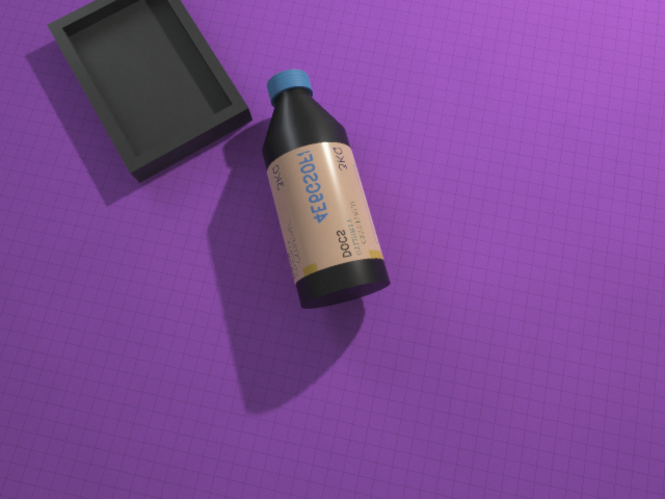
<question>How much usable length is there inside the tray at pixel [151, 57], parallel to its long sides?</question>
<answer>0.12 m</answer>
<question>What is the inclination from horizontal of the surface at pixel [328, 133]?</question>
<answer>32°</answer>
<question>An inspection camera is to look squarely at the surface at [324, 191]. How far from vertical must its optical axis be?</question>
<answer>5°</answer>
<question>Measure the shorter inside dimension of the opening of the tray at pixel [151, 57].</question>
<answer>0.08 m</answer>
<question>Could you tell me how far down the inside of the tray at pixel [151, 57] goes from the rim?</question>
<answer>0.01 m</answer>
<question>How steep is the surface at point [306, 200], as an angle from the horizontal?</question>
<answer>19°</answer>
